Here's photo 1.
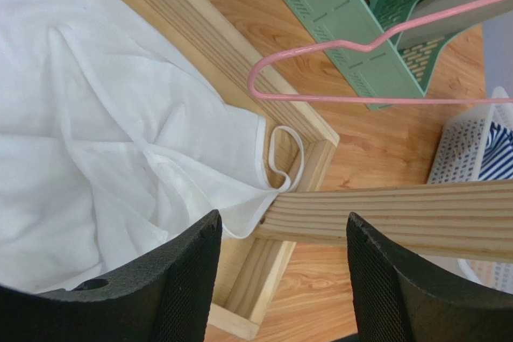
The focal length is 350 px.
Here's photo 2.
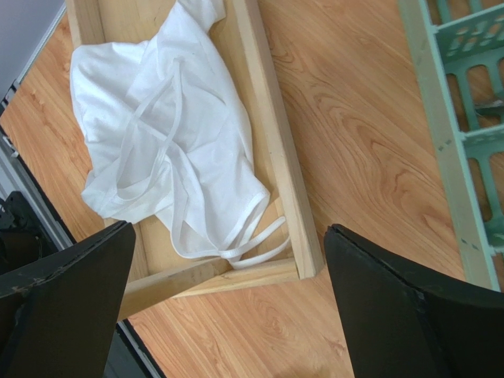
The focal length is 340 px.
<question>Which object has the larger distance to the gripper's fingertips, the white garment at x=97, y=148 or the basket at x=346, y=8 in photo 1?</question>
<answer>basket</answer>
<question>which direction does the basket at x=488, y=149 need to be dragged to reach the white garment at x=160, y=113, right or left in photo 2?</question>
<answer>left</answer>
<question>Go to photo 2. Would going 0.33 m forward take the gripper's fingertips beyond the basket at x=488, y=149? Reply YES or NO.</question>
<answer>YES</answer>
